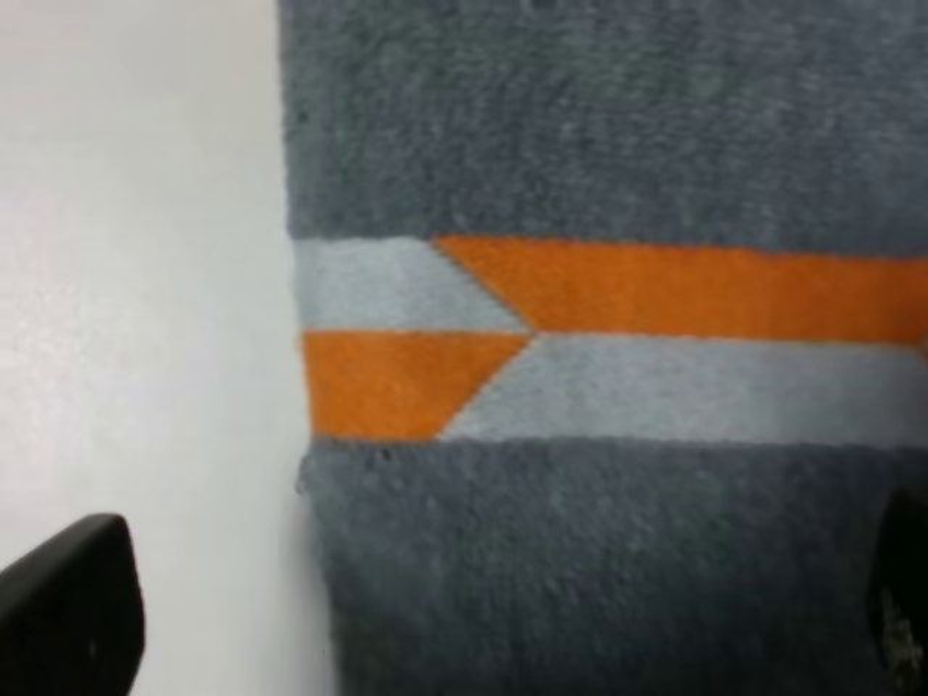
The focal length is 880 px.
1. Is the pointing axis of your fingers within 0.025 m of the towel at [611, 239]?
No
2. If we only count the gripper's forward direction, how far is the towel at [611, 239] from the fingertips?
4.1 cm
